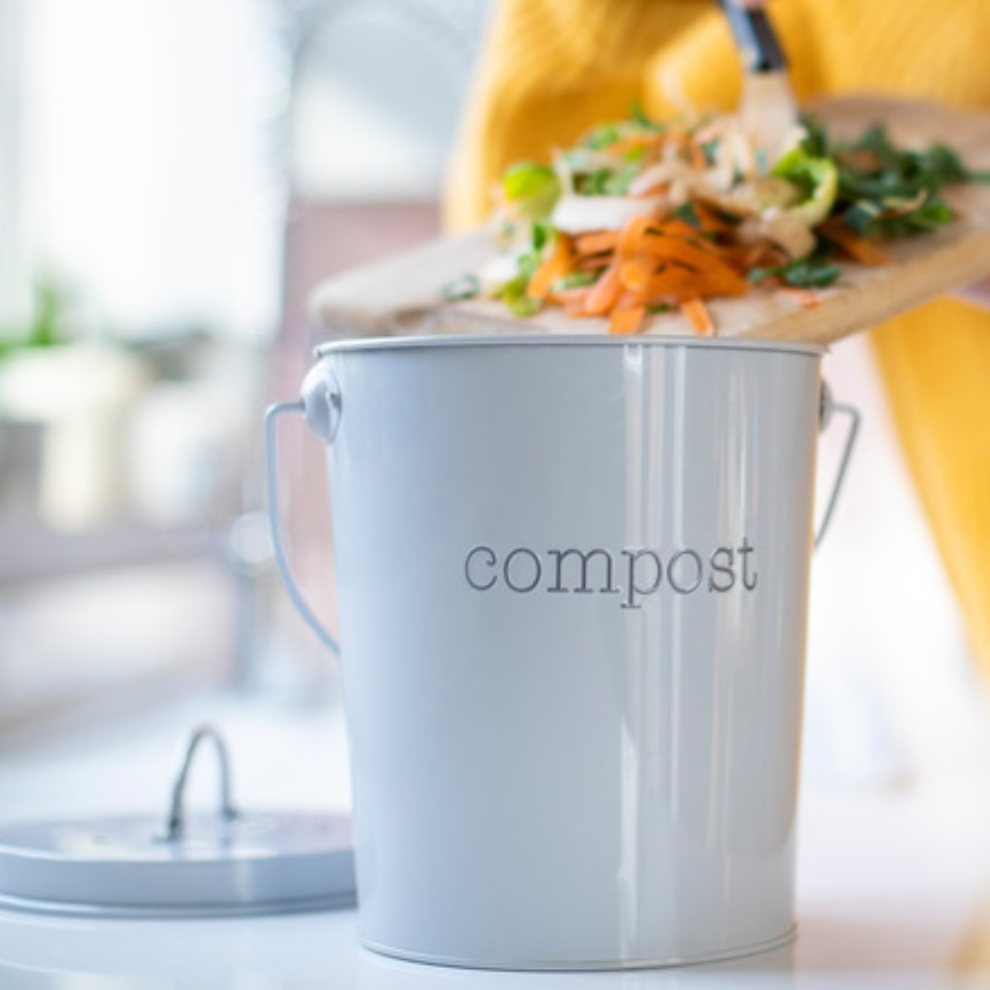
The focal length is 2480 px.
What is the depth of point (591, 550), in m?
0.872
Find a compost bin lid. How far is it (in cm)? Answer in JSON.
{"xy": [170, 862], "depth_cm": 96.9}
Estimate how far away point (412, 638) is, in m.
0.891
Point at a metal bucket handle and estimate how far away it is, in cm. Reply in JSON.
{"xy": [326, 430], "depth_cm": 91.4}
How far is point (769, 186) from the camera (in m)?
1.047
